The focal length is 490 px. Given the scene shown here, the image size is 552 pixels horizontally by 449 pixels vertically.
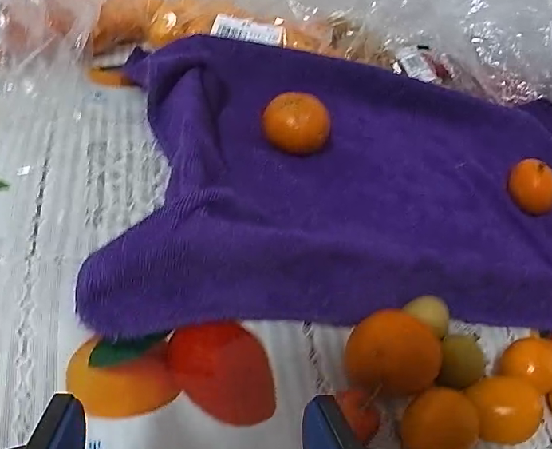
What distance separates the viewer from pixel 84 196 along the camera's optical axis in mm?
241

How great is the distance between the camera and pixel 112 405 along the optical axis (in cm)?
16.5

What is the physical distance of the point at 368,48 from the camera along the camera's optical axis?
0.415 meters

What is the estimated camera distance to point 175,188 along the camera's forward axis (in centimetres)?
22.3

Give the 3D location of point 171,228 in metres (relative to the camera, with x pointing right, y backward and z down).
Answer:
(-0.041, -0.190, 0.002)

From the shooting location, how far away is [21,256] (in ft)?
0.662

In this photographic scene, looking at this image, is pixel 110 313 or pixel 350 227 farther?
pixel 350 227

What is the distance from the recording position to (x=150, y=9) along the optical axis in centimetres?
37.9

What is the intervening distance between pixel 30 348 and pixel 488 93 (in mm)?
446

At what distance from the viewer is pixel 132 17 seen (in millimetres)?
379

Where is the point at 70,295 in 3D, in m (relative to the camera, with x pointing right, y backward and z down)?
(-0.087, -0.195, 0.029)

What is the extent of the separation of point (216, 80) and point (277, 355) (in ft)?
0.627

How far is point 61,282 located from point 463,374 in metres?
0.184

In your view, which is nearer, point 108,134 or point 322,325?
point 322,325

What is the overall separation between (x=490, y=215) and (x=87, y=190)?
268 millimetres

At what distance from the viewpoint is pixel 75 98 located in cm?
30.6

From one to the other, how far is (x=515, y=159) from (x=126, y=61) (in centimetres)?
34.1

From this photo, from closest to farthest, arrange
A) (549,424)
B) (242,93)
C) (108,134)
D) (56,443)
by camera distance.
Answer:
(56,443) → (549,424) → (108,134) → (242,93)

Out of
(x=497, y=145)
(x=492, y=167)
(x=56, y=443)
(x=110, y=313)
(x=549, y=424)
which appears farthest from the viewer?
(x=497, y=145)

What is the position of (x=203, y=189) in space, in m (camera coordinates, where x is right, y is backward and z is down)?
(-0.031, -0.206, -0.015)

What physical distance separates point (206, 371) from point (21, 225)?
11.6cm

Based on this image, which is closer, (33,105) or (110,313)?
(110,313)

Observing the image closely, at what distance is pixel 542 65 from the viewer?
428mm
